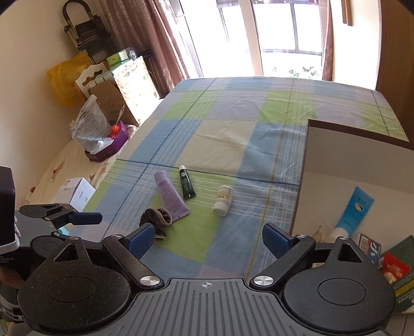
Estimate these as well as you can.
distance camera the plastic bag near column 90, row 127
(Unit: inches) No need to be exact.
Somewhere near 41 in.

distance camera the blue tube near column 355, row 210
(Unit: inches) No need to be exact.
Somewhere near 9 in.

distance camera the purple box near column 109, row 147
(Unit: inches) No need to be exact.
Somewhere near 40 in.

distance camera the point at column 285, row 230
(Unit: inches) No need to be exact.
Somewhere near 11 in.

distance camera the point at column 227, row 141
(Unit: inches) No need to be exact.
Somewhere near 17 in.

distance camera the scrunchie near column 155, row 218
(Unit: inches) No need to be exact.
Somewhere near 12 in.

